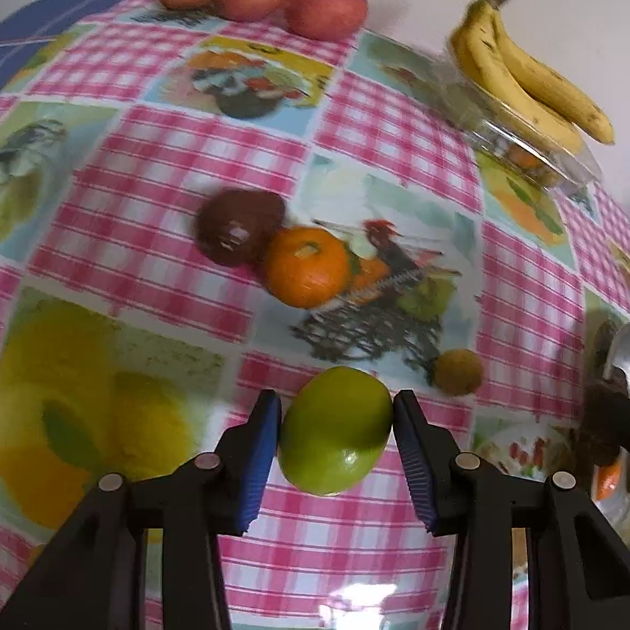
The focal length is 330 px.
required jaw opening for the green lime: 3.7 centimeters
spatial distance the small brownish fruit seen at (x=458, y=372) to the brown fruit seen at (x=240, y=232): 11.7 centimeters
